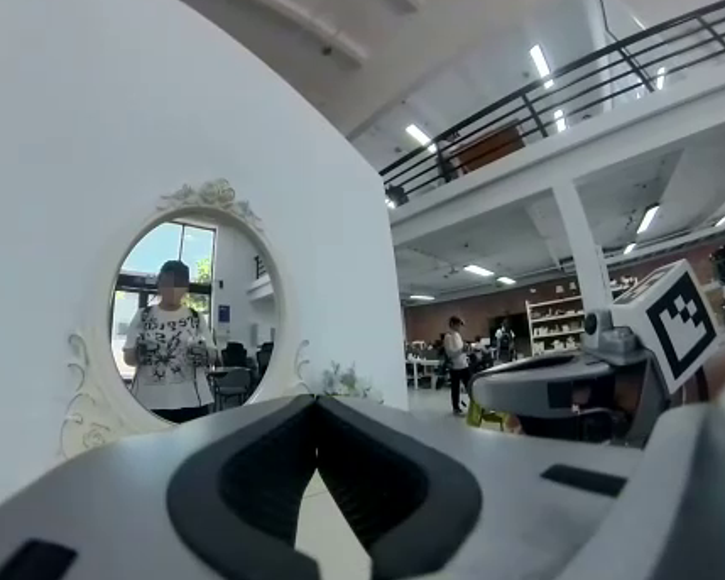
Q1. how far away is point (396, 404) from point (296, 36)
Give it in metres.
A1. around 5.244 m

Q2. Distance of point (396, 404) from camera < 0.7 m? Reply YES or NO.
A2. NO

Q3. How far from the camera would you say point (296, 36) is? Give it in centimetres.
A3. around 304.0 cm

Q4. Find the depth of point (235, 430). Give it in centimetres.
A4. around 7.0 cm

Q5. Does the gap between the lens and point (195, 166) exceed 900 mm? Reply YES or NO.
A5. NO

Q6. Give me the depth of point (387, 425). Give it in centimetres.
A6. around 8.2 cm

